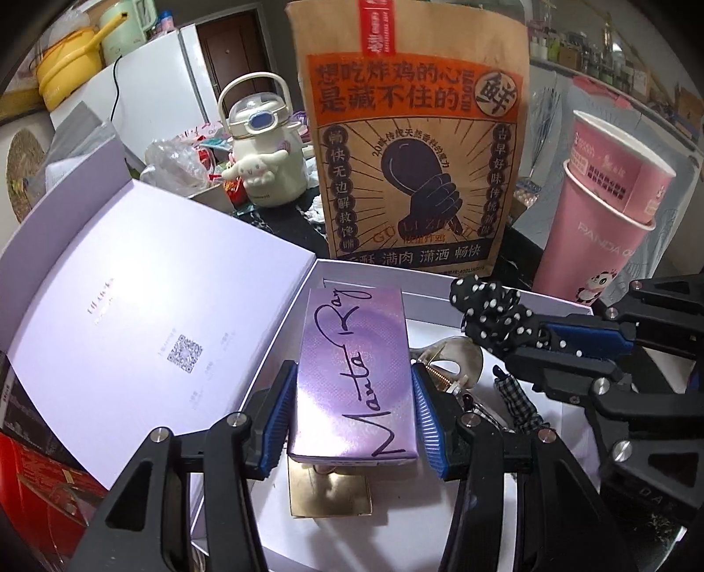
Measured across, the purple carton comes to 0.048 metres.
Depth-wise, of the open white box and the purple carton, the nearer is the purple carton.
From the purple carton near x=354, y=374 to the open white box near x=440, y=299 it is 0.110 metres.
